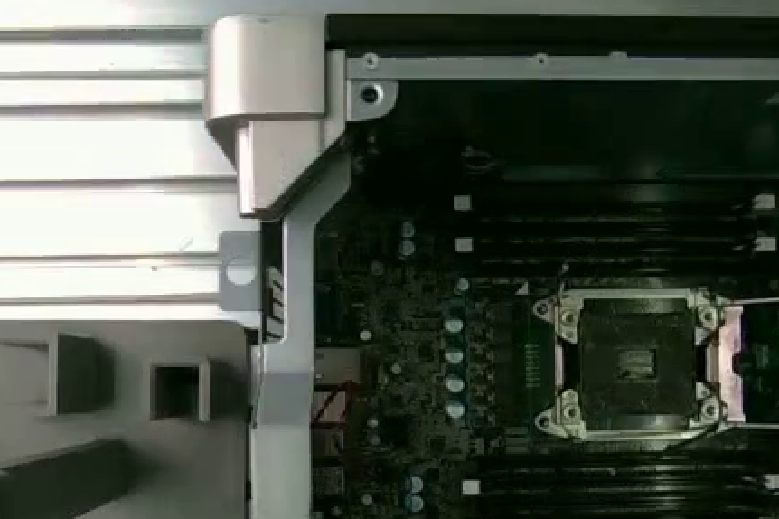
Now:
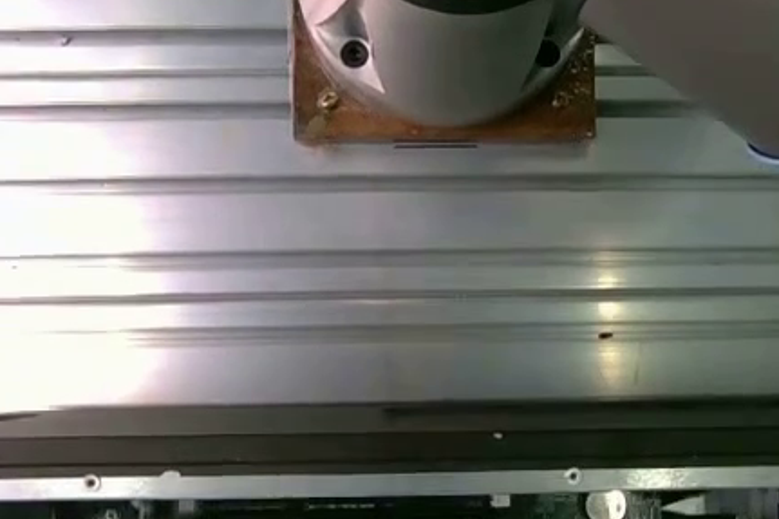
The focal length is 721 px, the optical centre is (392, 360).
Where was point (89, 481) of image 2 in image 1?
[538, 60]
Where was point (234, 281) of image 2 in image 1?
hidden
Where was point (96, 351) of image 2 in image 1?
hidden
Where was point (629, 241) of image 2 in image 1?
out of view
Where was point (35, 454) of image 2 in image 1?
[488, 32]
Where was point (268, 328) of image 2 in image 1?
hidden
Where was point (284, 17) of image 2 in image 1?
out of view
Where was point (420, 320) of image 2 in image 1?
hidden
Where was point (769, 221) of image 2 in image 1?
out of view
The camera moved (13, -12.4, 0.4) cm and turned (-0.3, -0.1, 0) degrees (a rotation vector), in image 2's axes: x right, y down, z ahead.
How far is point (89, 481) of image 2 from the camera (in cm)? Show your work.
In image 1: (538, 60)
Lens distortion: small
With the camera's turn undone = (538, 60) rotated by (0.3, 0.1, 0) degrees = (540, 55)
Disparity in x = 540 − 89 = 451 px
Pixels from centre = 540 − 392 = 148 px
Depth = (focal length × move right − pixels from centre × move ahead) ÷ disparity = (721 × 13 − 148 × 0.4) ÷ 451 = (9373 − 59.2) ÷ 451 = 9313.8 ÷ 451 = 20.7 cm
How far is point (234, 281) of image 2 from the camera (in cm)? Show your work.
In image 1: hidden, so can't triangulate
Depth by eye ≈ 37.9 cm
